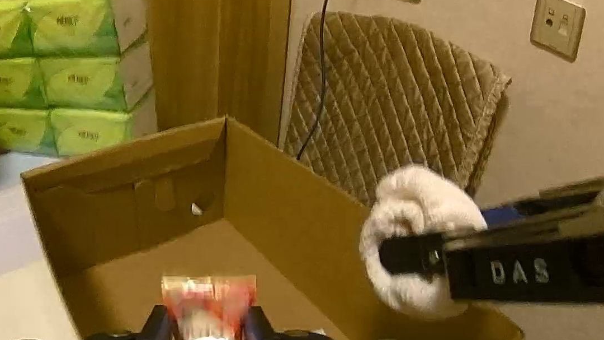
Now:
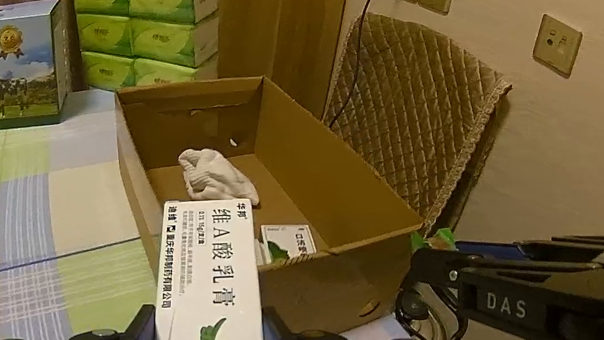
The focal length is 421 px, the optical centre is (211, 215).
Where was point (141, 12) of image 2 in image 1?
[50, 48]
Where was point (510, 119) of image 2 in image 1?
[508, 117]
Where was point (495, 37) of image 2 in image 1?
[482, 23]
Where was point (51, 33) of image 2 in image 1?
out of view
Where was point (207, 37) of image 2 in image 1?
[137, 69]
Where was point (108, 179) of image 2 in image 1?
[38, 292]
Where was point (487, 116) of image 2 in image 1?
[489, 119]
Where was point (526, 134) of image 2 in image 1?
[530, 131]
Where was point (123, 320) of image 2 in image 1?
out of view
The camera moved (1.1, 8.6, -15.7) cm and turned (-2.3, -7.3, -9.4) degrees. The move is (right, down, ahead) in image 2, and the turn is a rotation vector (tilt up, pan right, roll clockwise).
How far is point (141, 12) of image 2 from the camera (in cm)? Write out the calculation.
In image 1: (50, 48)
Lens distortion: too large to triangulate
Estimated depth ≈ 65.5 cm
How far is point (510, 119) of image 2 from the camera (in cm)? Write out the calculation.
In image 1: (508, 117)
Lens distortion: too large to triangulate
Estimated depth ≈ 62.9 cm
